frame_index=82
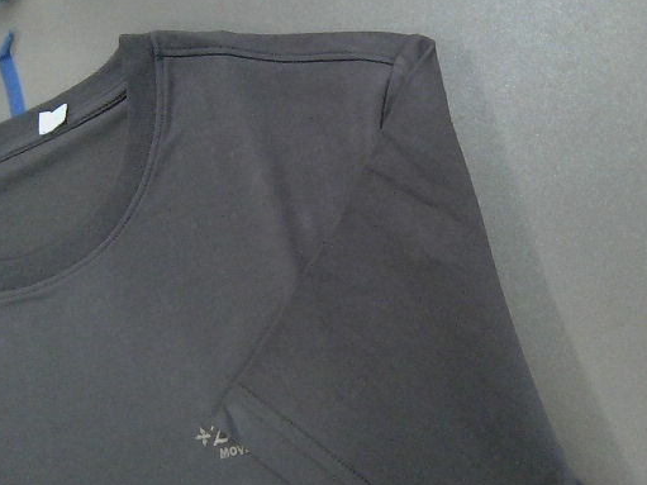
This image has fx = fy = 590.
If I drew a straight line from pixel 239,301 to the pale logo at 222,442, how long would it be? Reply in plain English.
A straight line from pixel 239,301 to the pale logo at 222,442 would be 66 mm long.
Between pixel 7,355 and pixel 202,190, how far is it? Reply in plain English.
The distance from pixel 202,190 to pixel 7,355 is 143 mm.
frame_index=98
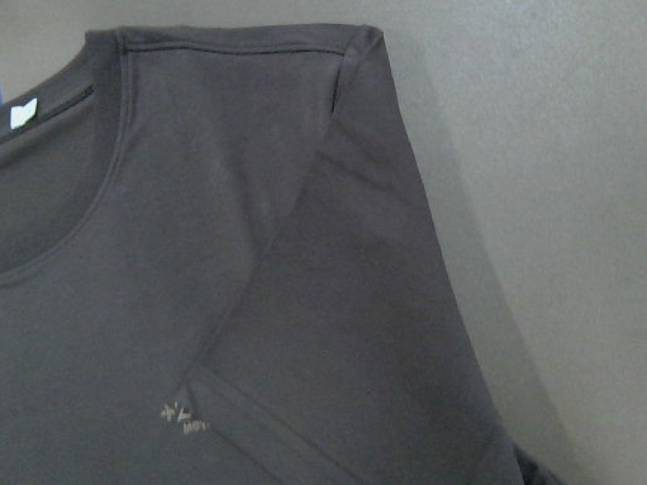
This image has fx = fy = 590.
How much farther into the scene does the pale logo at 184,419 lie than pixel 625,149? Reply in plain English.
Along the optical axis, the pale logo at 184,419 is offset behind pixel 625,149 by 48 mm.
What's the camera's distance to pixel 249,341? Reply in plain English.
In camera coordinates, pixel 249,341 has a depth of 278 mm.
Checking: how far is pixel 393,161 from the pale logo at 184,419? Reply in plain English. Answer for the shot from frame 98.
Measured in 3D, the distance from pixel 393,161 to the pale logo at 184,419 is 159 mm.
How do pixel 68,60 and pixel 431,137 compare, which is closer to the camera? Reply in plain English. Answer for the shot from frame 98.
Between pixel 68,60 and pixel 431,137, the one more in the foreground is pixel 431,137.
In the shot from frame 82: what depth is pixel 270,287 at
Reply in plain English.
The camera is separated from pixel 270,287 by 275 mm.
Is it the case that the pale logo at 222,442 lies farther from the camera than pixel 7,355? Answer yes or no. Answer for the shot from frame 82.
no
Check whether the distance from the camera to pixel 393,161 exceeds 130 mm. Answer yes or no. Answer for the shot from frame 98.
yes
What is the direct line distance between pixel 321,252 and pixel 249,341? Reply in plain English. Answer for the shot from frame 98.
Pixel 249,341 lies at a distance from pixel 321,252 of about 54 mm.
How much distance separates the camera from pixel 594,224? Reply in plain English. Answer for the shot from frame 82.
Pixel 594,224 is at a depth of 236 mm.
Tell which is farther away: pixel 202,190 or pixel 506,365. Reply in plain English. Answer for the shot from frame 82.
For pixel 202,190 versus pixel 506,365, the deeper object is pixel 202,190.
